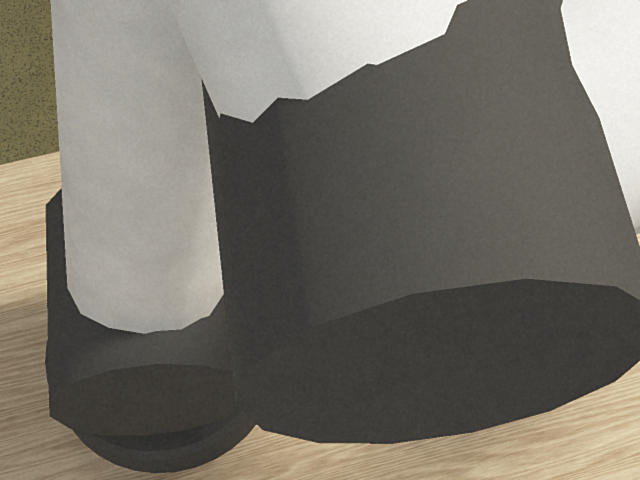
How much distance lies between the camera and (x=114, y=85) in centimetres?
35.0

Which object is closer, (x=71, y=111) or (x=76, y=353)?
(x=71, y=111)

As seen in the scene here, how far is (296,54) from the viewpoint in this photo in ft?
0.803

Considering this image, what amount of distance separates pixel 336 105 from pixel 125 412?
0.357 m

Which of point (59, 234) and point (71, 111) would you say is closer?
point (71, 111)

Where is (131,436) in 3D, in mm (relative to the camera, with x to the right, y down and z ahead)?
(-107, 112, 604)

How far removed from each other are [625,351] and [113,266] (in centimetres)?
25.8

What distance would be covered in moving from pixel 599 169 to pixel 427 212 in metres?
0.052

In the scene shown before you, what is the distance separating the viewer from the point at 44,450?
636 millimetres

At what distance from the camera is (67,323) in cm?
53.0

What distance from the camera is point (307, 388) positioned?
25.6 centimetres

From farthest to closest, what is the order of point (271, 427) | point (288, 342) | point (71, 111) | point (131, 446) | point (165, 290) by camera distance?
point (131, 446) → point (165, 290) → point (71, 111) → point (271, 427) → point (288, 342)

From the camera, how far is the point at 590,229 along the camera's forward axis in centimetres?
23.2

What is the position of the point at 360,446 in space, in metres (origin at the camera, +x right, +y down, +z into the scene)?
(0.024, 0.124, 0.635)

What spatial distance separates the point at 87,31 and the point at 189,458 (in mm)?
333

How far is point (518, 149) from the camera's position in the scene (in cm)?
23.4

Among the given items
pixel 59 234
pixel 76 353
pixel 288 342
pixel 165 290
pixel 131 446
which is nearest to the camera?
pixel 288 342

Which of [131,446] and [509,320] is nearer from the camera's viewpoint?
[509,320]

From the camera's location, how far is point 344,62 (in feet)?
0.799

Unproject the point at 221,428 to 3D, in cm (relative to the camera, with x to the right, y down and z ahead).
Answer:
(-5.6, 10.7, 60.5)

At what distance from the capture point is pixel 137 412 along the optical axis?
1.846 feet

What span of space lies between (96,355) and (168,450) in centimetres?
10.9

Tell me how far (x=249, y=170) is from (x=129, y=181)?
154mm
